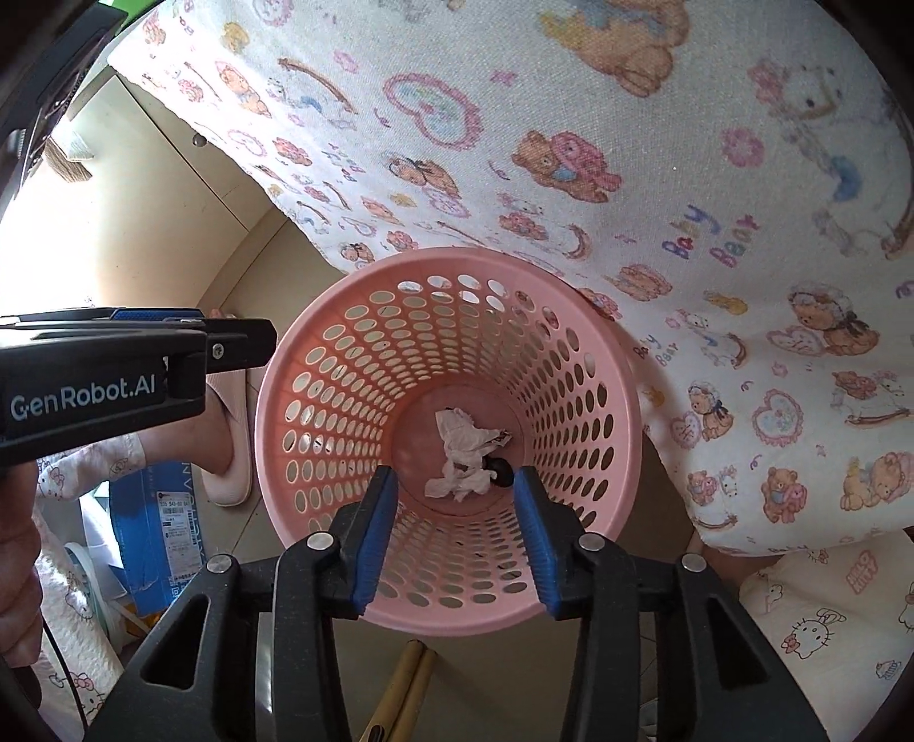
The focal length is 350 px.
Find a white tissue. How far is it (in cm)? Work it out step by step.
Pixel: (468, 444)
Opposite edges: (462, 499), (473, 424)
Apparent span = √((473 - 462)² + (499 - 424)²) = 76 px
Real span ≈ 8.8 cm
Distance = focal length · real span / apparent span = 350 · 8.8 / 76 = 40.5 cm
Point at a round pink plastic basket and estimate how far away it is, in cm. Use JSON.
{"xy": [420, 333], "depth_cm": 30.8}
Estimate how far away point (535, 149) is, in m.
0.084
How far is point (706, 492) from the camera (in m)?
0.172
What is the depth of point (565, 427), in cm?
29.1
